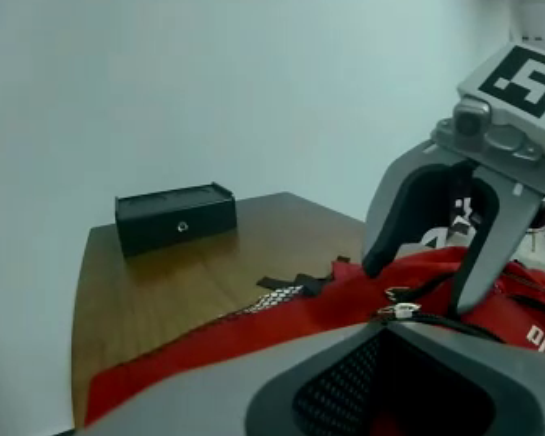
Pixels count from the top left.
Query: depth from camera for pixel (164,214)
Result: 0.501 m
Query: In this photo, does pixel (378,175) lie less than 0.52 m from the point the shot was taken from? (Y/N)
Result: N
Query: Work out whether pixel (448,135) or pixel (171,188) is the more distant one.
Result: Pixel (171,188)
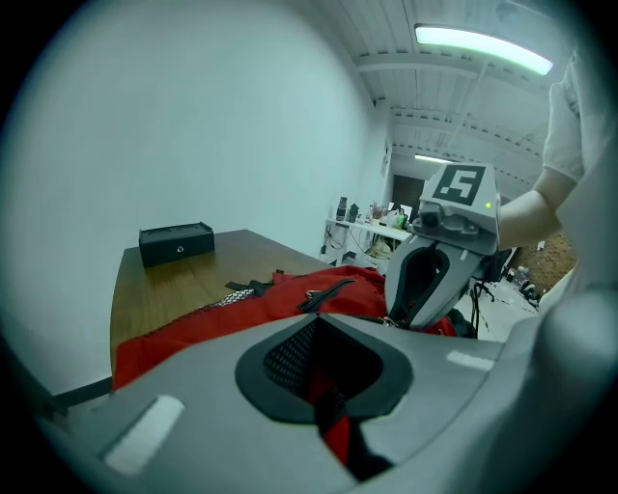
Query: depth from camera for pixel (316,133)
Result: 0.977 m
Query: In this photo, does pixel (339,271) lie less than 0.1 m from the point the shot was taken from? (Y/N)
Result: N
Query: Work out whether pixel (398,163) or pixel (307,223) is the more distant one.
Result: Pixel (398,163)
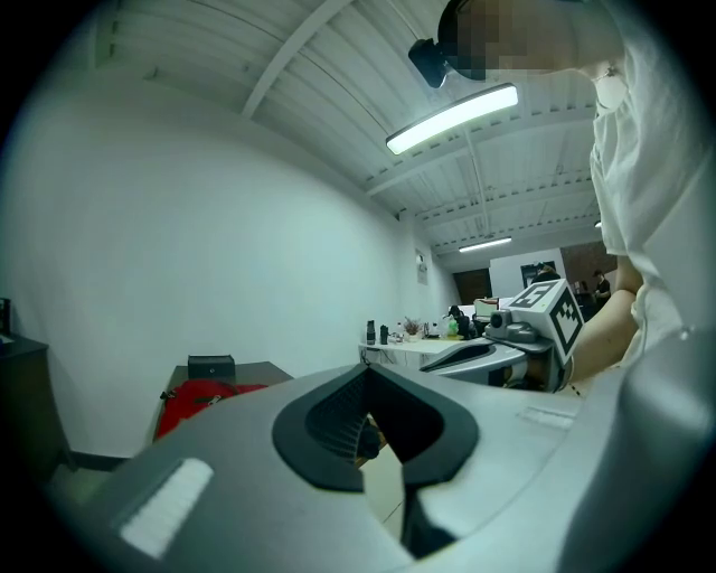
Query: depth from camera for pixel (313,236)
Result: 1.459 m
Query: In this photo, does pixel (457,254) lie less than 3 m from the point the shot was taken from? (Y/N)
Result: N
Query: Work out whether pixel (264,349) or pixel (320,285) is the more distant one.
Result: Pixel (320,285)
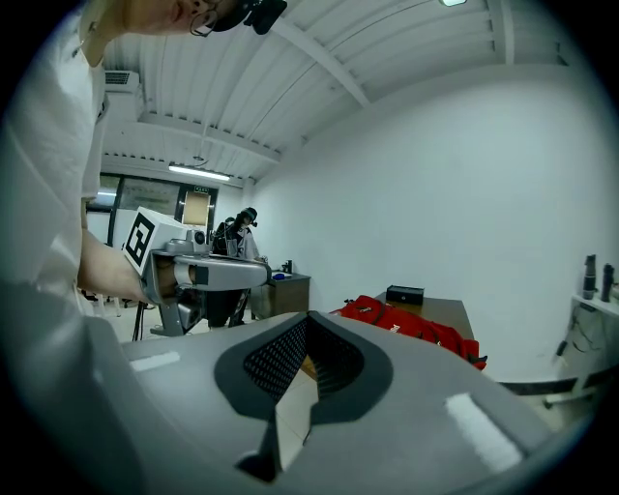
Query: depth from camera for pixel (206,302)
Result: 0.159 m
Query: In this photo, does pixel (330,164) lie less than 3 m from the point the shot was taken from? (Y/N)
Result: Y
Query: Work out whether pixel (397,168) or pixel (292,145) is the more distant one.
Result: Pixel (292,145)
